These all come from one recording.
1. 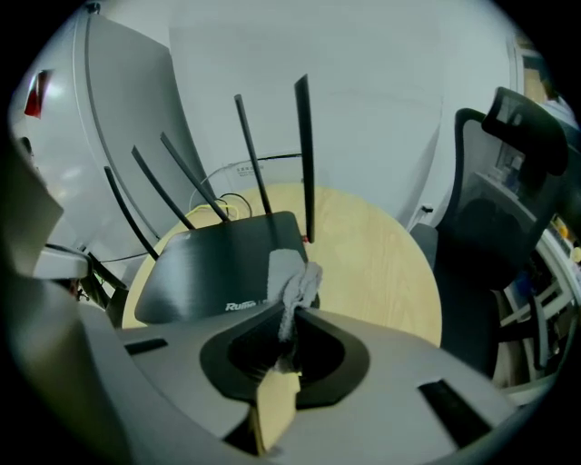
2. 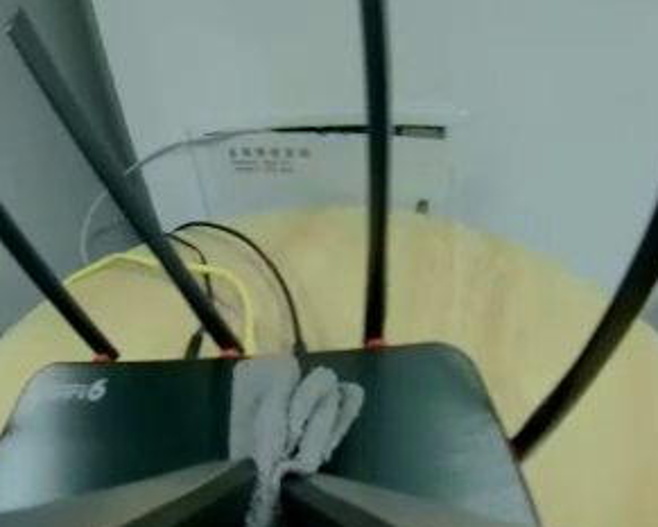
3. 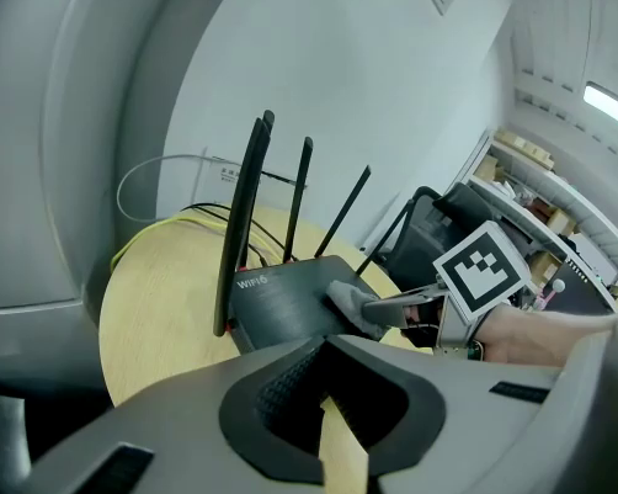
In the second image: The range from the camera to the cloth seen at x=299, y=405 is 119 mm.
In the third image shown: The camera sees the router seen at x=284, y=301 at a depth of 231 mm.
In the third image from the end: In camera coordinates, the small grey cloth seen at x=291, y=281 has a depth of 121 mm.
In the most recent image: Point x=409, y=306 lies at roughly 179 mm from the camera.
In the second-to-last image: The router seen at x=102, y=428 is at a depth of 131 mm.
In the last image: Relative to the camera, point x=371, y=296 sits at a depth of 258 mm.
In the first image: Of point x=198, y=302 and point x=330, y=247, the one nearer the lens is point x=198, y=302.
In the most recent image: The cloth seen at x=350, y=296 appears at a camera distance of 262 mm.
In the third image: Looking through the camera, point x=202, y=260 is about 273 mm away.
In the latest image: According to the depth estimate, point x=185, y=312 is 200 mm from the camera.
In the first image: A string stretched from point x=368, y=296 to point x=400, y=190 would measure 552 mm.
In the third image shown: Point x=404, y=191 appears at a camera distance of 858 mm.
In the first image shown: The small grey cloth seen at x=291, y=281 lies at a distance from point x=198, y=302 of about 109 mm.
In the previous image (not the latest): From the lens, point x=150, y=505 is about 61 mm away.
